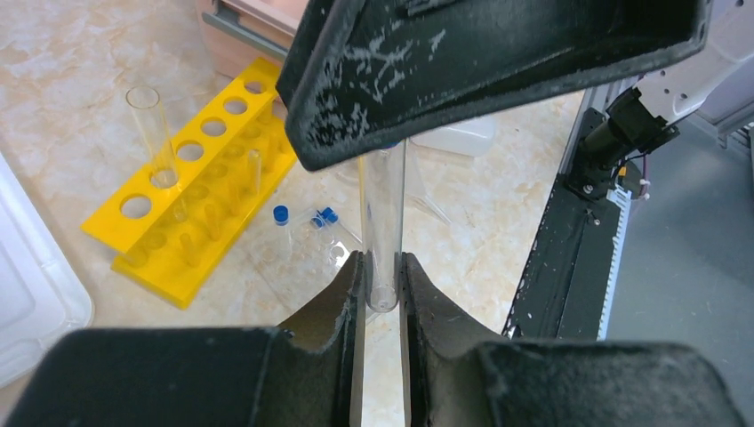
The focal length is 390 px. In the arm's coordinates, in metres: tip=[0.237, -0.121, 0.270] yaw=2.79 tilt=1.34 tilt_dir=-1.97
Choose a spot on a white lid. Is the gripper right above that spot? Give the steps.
White lid: at (45, 302)
Where the gripper would land: (323, 349)
Gap right in the image: about -0.236 m
Gap up in the image: about 0.026 m
Image right, in the arm's axes = (cos(yaw), sin(yaw)) = (cos(2.79), sin(2.79)) = (-0.939, 0.344)
Image up, in the arm's axes = (-sin(yaw), cos(yaw)) = (-0.344, -0.939)
Move = gap right * image right + gap up * image up = -0.236 * (-0.939, 0.344) + 0.026 * (-0.344, -0.939) = (0.213, -0.106) m
Target = tip + move = (0.237, -0.121) + (0.213, -0.106) = (0.450, -0.227) m
Distance to move = sqrt(0.213^2 + (-0.106)^2) = 0.238 m
Lined up (within 0.02 m)? 0.238 >= 0.02, so no
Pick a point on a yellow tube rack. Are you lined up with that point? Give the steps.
Yellow tube rack: at (171, 244)
Where the gripper would land: (323, 349)
Gap right in the image: about -0.153 m
Gap up in the image: about 0.087 m
Image right, in the arm's axes = (cos(yaw), sin(yaw)) = (cos(2.79), sin(2.79)) = (-0.939, 0.344)
Image up, in the arm's axes = (-sin(yaw), cos(yaw)) = (-0.344, -0.939)
Move = gap right * image right + gap up * image up = -0.153 * (-0.939, 0.344) + 0.087 * (-0.344, -0.939) = (0.114, -0.134) m
Target = tip + move = (0.237, -0.121) + (0.114, -0.134) = (0.351, -0.255) m
Distance to move = sqrt(0.114^2 + (-0.134)^2) = 0.176 m
Lined up (within 0.02 m)? 0.176 >= 0.02, so no
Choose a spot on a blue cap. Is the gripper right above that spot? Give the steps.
Blue cap: at (281, 211)
Where the gripper would land: (323, 349)
Gap right in the image: about -0.051 m
Gap up in the image: about 0.103 m
Image right, in the arm's axes = (cos(yaw), sin(yaw)) = (cos(2.79), sin(2.79)) = (-0.939, 0.344)
Image up, in the arm's axes = (-sin(yaw), cos(yaw)) = (-0.344, -0.939)
Move = gap right * image right + gap up * image up = -0.051 * (-0.939, 0.344) + 0.103 * (-0.344, -0.939) = (0.012, -0.114) m
Target = tip + move = (0.237, -0.121) + (0.012, -0.114) = (0.249, -0.235) m
Distance to move = sqrt(0.012^2 + (-0.114)^2) = 0.115 m
Lined up (within 0.02 m)? 0.115 >= 0.02, so no
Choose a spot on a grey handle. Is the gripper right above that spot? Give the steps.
Grey handle: at (223, 20)
Where the gripper would land: (323, 349)
Gap right in the image: about -0.126 m
Gap up in the image: about 0.272 m
Image right, in the arm's axes = (cos(yaw), sin(yaw)) = (cos(2.79), sin(2.79)) = (-0.939, 0.344)
Image up, in the arm's axes = (-sin(yaw), cos(yaw)) = (-0.344, -0.939)
Move = gap right * image right + gap up * image up = -0.126 * (-0.939, 0.344) + 0.272 * (-0.344, -0.939) = (0.025, -0.299) m
Target = tip + move = (0.237, -0.121) + (0.025, -0.299) = (0.262, -0.420) m
Distance to move = sqrt(0.025^2 + (-0.299)^2) = 0.300 m
Lined up (within 0.02 m)? 0.300 >= 0.02, so no
